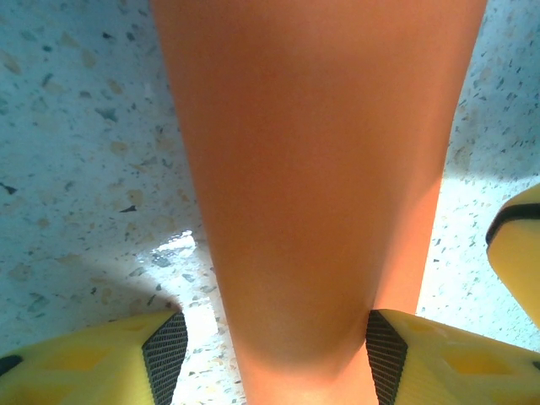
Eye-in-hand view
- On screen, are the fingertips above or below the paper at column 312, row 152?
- The fingertips appear below the paper at column 312, row 152 in the image.
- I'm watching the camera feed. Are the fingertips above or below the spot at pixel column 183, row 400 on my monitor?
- In the image, the fingertips are above the spot at pixel column 183, row 400.
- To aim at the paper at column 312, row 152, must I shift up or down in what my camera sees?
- Aiming the end effector at the paper at column 312, row 152 requires, in the camera image, a move up.
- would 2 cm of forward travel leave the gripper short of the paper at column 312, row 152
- No
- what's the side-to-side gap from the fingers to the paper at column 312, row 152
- To be in line with the paper at column 312, row 152, the fingertips should slide 0.9 cm to the right.
